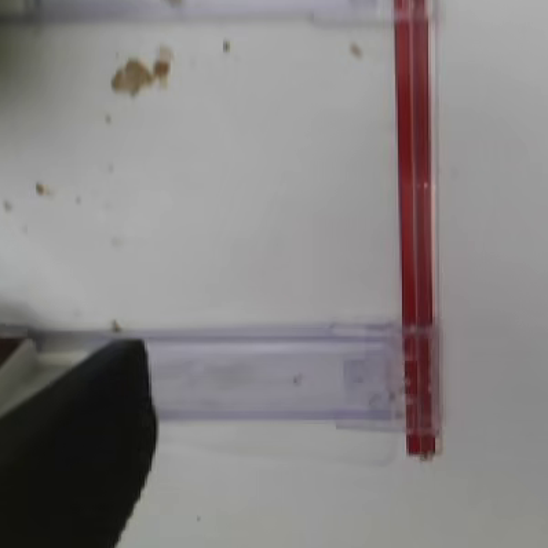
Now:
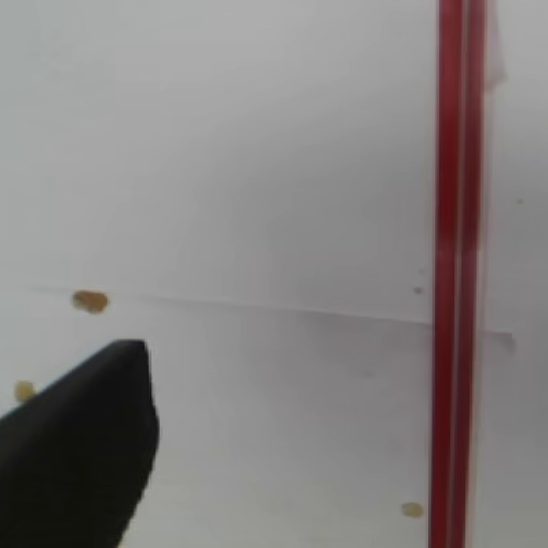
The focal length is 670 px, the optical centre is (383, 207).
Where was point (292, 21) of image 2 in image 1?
out of view
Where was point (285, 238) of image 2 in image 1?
out of view
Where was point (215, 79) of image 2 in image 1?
out of view
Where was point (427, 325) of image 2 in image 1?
out of view
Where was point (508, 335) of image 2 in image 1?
out of view
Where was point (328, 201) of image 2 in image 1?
out of view
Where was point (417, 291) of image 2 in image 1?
out of view
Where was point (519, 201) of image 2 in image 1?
out of view
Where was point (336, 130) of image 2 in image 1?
out of view
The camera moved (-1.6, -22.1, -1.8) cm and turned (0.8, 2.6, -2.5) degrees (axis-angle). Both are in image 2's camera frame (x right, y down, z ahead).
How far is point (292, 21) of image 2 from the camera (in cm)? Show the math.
Same point in image 1: out of view, so can't triangulate
Depth by eye ~ 15.2 cm
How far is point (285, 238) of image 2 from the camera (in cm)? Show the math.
Same point in image 1: out of view, so can't triangulate
Depth by eye ~ 16.7 cm
